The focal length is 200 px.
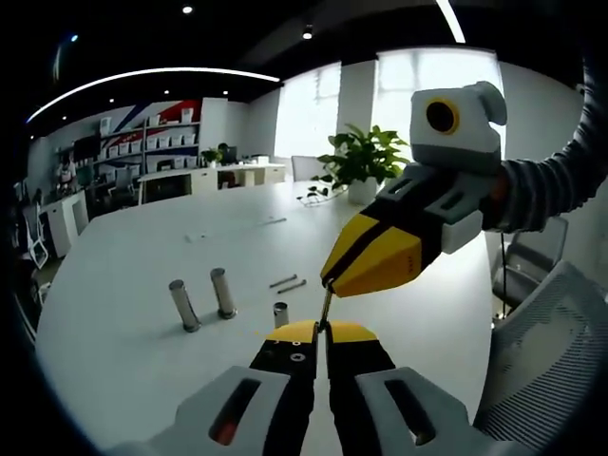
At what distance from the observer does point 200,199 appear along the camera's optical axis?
77.7 centimetres

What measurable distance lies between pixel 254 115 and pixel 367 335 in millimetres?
5629

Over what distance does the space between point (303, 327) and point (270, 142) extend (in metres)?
4.784

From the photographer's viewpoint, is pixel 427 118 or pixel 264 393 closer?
pixel 264 393

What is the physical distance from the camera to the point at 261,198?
84.3 centimetres

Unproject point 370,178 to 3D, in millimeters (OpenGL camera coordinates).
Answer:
(217, 222, -780)

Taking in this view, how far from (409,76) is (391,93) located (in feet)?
1.305

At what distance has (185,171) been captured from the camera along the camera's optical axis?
7.784ft

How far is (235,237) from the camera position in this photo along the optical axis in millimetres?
449

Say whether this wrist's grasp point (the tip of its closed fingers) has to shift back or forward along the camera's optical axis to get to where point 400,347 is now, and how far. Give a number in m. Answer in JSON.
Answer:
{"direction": "forward", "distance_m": 0.082}

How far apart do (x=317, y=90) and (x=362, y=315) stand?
12.838ft

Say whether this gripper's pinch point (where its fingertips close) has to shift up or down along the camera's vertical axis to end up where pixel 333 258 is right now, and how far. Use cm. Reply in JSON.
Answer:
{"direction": "up", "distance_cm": 4.5}

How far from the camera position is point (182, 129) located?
3.557 metres

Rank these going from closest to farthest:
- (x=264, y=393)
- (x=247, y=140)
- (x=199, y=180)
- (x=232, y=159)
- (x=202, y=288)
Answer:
(x=264, y=393), (x=202, y=288), (x=199, y=180), (x=232, y=159), (x=247, y=140)

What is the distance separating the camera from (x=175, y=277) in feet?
0.912

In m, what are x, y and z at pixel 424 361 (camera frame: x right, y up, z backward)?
(0.123, -0.147, -0.173)

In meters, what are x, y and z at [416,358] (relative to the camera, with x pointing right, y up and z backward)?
(0.115, -0.144, -0.179)

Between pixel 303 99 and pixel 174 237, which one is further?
pixel 303 99

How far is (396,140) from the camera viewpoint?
0.738 m

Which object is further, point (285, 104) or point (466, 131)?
point (285, 104)

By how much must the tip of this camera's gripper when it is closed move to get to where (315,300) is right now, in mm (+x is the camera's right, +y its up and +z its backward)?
(-5, -38, -162)

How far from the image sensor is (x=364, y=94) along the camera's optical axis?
2322mm

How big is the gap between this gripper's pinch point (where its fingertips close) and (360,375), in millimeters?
61

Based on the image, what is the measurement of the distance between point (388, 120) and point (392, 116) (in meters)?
0.091

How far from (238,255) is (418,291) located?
1.114ft

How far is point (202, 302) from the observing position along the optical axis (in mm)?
240

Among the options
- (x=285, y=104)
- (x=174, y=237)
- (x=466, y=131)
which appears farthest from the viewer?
(x=285, y=104)
